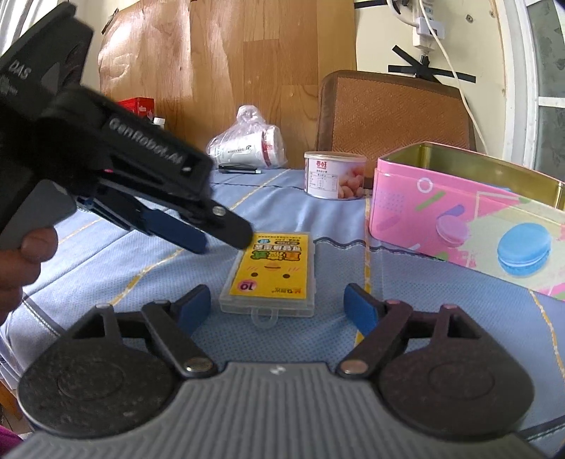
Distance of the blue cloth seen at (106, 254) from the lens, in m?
0.195 m or so.
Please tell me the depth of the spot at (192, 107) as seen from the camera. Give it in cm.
Somewhere near 59.8 cm.
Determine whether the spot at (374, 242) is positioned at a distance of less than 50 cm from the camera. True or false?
True
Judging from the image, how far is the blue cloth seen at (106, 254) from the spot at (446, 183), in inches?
Estimated: 11.2 in.
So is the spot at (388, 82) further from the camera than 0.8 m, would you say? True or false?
False
